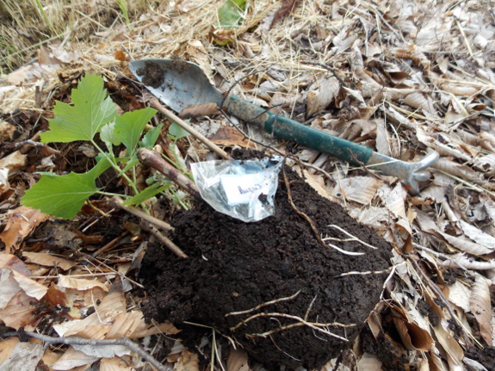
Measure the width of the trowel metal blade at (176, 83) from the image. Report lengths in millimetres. Roughly 71 millimetres
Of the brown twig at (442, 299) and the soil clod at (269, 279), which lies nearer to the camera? The soil clod
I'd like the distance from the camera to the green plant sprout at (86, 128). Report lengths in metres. Roughly 0.377 metres
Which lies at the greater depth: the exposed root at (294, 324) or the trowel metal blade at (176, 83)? The trowel metal blade
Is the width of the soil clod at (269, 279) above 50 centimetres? No
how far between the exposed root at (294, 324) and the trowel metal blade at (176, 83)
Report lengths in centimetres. Roughly 39.8 centimetres
